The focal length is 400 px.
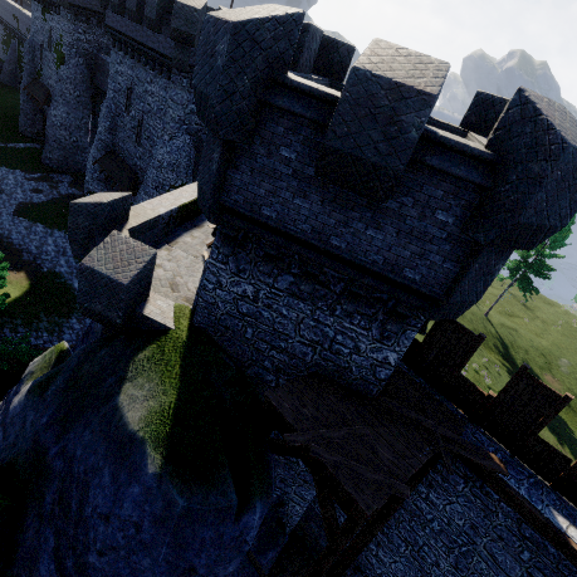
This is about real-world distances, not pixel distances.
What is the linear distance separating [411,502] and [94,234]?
11.7 m

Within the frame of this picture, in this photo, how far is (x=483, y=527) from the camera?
9.67 m

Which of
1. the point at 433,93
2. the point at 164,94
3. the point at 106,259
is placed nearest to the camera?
the point at 433,93

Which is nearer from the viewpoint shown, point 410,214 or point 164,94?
point 410,214

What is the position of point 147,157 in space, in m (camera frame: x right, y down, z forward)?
(-9.43, -8.78, 26.24)

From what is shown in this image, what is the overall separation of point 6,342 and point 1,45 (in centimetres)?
6703

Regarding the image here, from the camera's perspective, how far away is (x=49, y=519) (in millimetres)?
9471

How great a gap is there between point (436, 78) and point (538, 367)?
45965 mm

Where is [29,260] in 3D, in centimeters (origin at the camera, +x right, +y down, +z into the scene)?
(-1721, -187, 2586)

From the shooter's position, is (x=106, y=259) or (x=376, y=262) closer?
(x=376, y=262)

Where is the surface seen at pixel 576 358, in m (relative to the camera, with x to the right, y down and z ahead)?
(32.95, 7.98, 48.09)

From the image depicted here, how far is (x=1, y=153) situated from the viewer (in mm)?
37023

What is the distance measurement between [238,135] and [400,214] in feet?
10.7

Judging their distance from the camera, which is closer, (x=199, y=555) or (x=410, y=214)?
(x=410, y=214)

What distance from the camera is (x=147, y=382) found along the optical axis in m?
9.33

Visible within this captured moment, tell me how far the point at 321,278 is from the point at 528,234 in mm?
3846

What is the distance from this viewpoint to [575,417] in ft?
132

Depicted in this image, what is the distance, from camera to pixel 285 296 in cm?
920

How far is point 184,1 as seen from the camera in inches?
788

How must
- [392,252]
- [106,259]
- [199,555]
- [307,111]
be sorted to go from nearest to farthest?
[307,111], [392,252], [199,555], [106,259]

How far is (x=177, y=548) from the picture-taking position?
8.10 m

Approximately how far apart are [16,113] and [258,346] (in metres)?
53.7

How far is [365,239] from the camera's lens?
25.0ft
